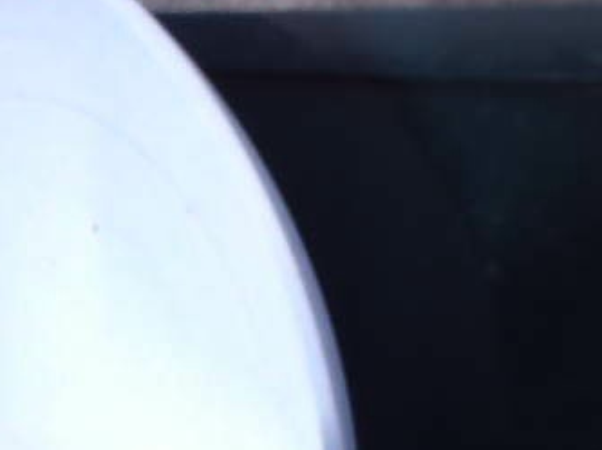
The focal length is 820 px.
* **depth reading for the spot at pixel (423, 132) (inches):** 5
* **the spot at pixel (583, 141) or the spot at pixel (214, 264) farther away:** spot at pixel (214, 264)
* **viewer distance to the spot at pixel (496, 335) (inches):** 5
* **the spot at pixel (17, 82) vs the spot at pixel (496, 17) depth delta (inches):** 2
* **the spot at pixel (239, 259) depth (inches):** 5
* **Euclidean distance the spot at pixel (239, 259) to the spot at pixel (17, 82) (inches):** 2
